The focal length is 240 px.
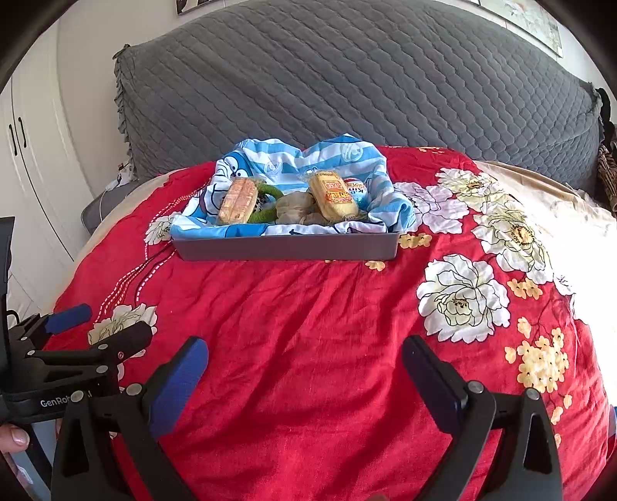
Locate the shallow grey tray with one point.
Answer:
[285, 247]

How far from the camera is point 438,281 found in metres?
0.216

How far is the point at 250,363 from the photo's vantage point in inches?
7.78

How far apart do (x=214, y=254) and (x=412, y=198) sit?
305 mm

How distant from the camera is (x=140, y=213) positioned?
418 mm

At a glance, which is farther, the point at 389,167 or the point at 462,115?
the point at 462,115

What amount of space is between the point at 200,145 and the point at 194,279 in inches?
22.40

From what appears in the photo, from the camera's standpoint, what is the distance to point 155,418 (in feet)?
0.182

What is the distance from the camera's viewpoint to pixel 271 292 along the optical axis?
0.821 feet

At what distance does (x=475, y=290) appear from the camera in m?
0.196

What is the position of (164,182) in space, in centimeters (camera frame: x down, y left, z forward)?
(-25.5, 41.6, 56.9)

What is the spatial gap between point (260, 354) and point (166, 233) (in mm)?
303

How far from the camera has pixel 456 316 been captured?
185 millimetres

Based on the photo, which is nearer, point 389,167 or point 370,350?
point 370,350

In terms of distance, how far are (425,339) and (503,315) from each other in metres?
0.090

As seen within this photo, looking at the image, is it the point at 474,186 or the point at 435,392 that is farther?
the point at 474,186

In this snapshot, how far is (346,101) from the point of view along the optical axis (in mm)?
526

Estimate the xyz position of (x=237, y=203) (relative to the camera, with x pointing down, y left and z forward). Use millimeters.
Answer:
(-90, 93, 303)
